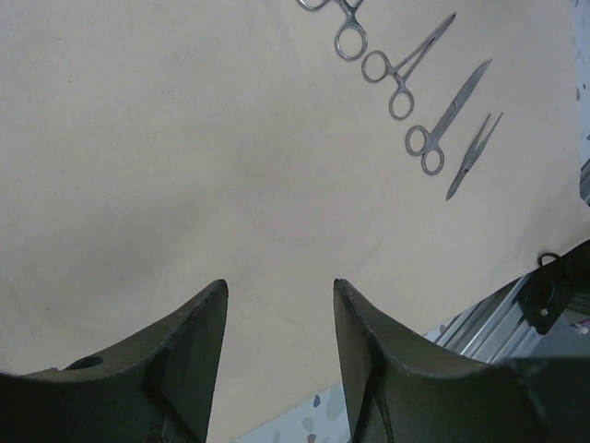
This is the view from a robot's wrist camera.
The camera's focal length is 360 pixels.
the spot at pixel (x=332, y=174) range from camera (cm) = 29.5
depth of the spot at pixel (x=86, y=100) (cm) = 21.8
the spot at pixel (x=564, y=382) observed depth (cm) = 3.3
